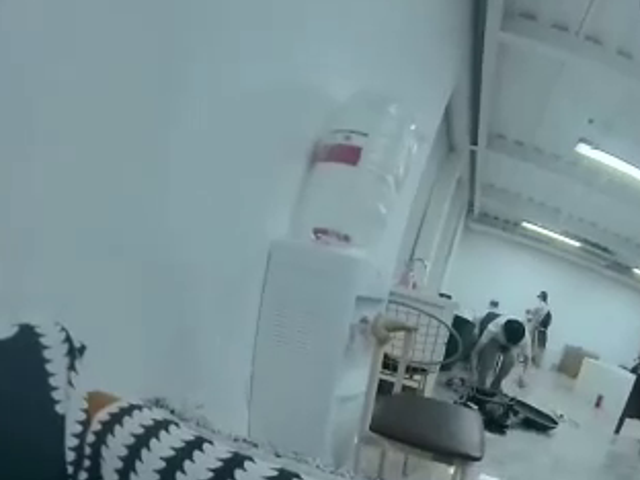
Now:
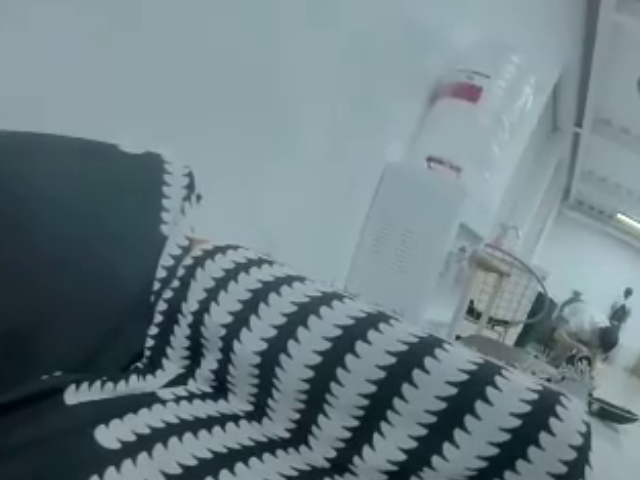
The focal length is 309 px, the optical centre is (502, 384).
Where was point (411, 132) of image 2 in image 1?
[294, 199]
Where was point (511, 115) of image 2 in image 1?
[396, 170]
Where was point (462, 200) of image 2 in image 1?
[356, 270]
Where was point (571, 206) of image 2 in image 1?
[476, 219]
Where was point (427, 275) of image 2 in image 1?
[335, 356]
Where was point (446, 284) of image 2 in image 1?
[353, 355]
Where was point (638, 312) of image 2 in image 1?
[556, 313]
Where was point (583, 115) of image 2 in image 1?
[477, 133]
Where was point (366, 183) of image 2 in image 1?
[254, 267]
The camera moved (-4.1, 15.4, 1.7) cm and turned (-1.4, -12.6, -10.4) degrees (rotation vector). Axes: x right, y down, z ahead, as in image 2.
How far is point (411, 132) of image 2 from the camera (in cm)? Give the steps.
In image 1: (294, 199)
Lens distortion: too large to triangulate
Depth: about 80.4 cm
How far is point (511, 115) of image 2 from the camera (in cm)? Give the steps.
In image 1: (396, 170)
Lens distortion: too large to triangulate
Depth: about 81.9 cm
